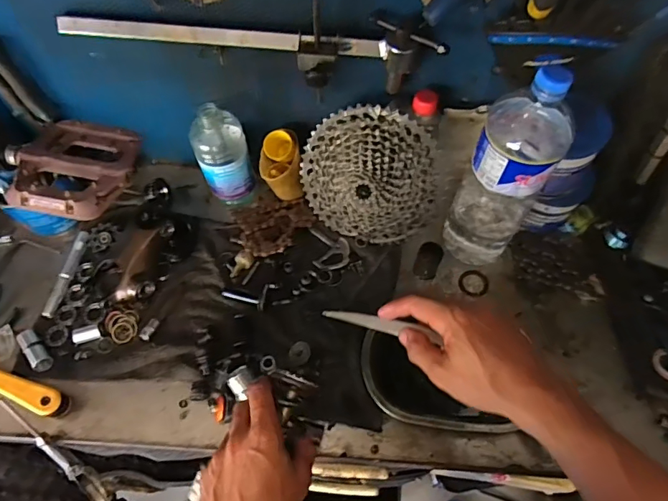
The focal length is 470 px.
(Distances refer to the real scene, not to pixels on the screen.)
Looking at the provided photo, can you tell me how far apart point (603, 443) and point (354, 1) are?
0.482 metres

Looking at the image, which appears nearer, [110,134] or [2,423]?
[110,134]

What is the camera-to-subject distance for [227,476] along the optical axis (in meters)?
0.398

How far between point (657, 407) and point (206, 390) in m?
0.559

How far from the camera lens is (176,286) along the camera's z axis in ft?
2.182

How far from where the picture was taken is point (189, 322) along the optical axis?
63.5cm

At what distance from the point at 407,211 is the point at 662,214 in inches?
12.28

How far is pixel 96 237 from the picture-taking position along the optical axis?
0.688m

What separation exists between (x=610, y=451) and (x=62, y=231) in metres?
0.736

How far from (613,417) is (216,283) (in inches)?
21.10

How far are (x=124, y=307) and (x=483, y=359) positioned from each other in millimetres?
481

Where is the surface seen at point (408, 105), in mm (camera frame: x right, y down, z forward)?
(96, -187, 604)

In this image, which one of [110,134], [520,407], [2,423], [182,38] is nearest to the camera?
[520,407]

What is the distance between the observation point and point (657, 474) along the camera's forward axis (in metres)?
0.351

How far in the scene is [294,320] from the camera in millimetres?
639

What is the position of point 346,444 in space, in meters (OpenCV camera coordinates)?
(0.015, 0.231, 0.563)

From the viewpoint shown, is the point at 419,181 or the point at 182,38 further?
the point at 419,181

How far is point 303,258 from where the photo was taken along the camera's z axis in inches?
26.58

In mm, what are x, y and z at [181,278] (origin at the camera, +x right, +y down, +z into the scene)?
(-216, 40, 673)

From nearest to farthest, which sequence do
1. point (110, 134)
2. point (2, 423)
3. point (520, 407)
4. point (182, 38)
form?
point (520, 407)
point (110, 134)
point (182, 38)
point (2, 423)

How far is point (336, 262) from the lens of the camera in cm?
67.8

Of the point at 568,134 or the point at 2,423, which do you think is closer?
the point at 568,134

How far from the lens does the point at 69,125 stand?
464 mm
